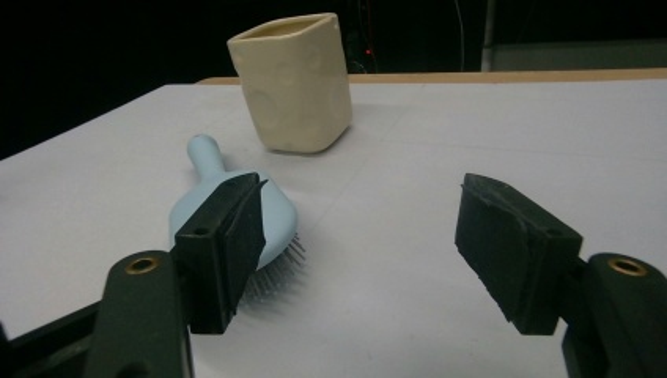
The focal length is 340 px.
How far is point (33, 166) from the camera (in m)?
0.43
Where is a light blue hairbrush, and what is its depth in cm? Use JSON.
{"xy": [279, 210], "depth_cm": 18.6}
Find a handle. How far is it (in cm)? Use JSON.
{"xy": [205, 153], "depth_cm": 29.9}
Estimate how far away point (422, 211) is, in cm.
22.7
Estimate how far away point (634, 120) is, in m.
0.27
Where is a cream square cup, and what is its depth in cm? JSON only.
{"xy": [288, 59], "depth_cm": 26.5}
